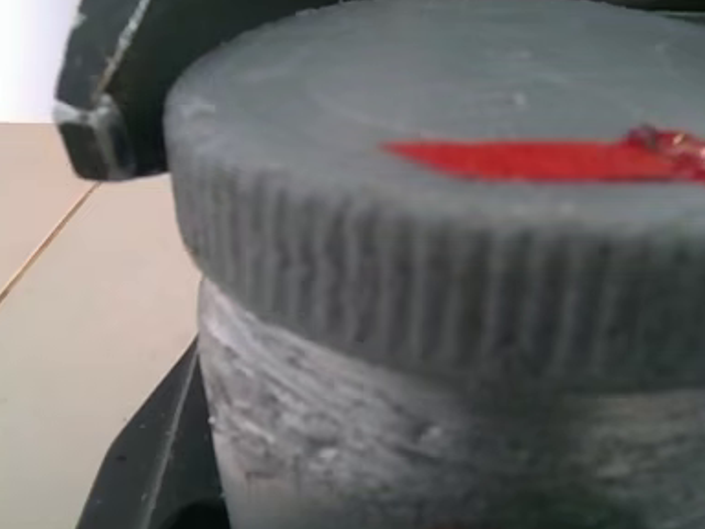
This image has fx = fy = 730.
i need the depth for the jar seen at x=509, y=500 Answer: 6 centimeters
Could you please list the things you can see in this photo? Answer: I can see a container with a ridged cap, dark gripper parts and a pale tiled surface.
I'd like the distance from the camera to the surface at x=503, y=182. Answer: 5 centimeters
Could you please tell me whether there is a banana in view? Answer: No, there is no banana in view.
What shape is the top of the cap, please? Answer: Round and flat
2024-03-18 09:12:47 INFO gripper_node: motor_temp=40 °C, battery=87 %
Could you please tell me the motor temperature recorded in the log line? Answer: The recorded motor temperature is 40 °C.
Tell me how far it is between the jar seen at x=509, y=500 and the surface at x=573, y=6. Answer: 5 centimeters
